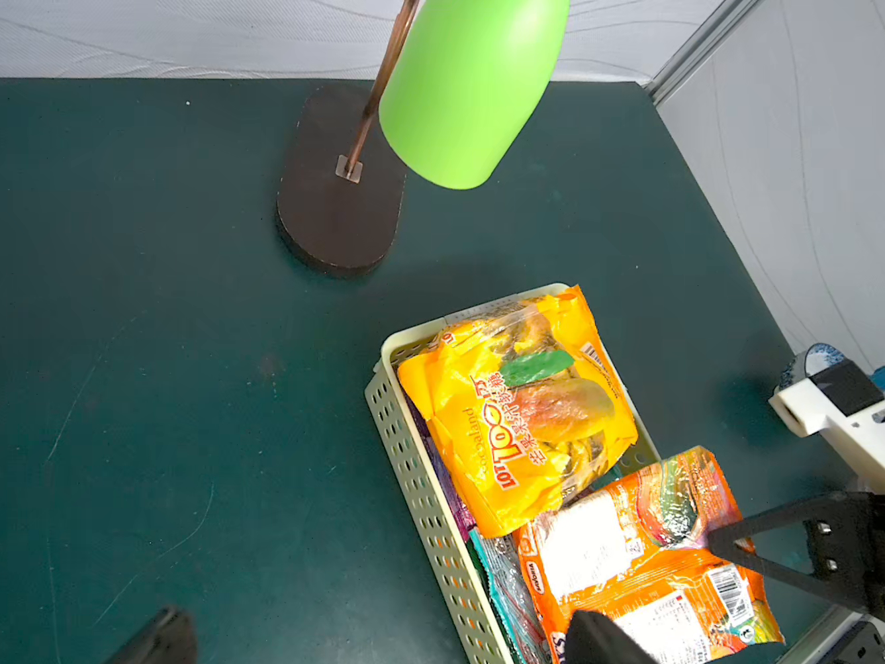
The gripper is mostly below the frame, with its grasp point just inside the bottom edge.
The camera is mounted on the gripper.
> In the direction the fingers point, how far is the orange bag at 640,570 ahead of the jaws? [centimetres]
Approx. 15.9 centimetres.
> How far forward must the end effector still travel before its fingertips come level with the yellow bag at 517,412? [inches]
Approx. 8.3 inches.
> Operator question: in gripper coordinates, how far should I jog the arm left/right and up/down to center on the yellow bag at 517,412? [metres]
To line the gripper up with the yellow bag at 517,412 in its own frame, it should move 0.096 metres to the right and 0.070 metres down.
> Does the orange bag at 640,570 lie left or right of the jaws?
My answer: right.
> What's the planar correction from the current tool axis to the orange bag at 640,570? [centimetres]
You'd move 18.1 centimetres to the right and 16.1 centimetres down.
